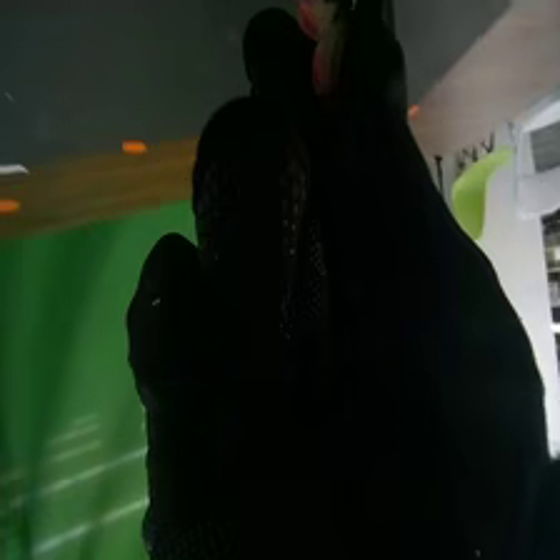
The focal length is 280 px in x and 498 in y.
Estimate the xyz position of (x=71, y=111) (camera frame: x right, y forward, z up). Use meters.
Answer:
(-0.149, 0.197, 0.066)

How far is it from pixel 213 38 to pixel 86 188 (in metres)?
0.189

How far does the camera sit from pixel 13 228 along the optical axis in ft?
1.025

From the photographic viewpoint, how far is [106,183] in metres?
0.288

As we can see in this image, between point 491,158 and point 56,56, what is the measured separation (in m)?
3.067

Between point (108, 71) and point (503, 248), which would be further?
point (503, 248)

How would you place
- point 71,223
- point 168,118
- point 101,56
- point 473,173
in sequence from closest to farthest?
1. point 101,56
2. point 168,118
3. point 71,223
4. point 473,173

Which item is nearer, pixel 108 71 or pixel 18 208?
pixel 108 71

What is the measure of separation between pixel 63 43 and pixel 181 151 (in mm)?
121

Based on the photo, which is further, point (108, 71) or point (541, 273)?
point (541, 273)

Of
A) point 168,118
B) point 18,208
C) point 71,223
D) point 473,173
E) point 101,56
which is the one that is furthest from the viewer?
point 473,173

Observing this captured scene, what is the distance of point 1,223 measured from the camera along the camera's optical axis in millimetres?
295

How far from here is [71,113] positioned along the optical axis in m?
0.198

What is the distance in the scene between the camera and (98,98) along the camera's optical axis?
19.4 centimetres

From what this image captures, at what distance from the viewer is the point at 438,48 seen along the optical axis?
24.3cm

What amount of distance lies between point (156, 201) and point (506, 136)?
9.758ft

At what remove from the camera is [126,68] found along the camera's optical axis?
7.09 inches

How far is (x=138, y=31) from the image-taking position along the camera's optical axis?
16.2cm

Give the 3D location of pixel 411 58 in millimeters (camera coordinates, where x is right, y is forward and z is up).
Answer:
(112, 245, 108)

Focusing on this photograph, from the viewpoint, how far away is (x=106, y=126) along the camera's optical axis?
218 mm

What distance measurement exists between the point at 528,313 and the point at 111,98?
11.421ft

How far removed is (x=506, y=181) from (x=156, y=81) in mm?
3156

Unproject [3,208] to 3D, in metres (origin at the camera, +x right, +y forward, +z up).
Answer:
(-0.272, 0.274, 0.038)
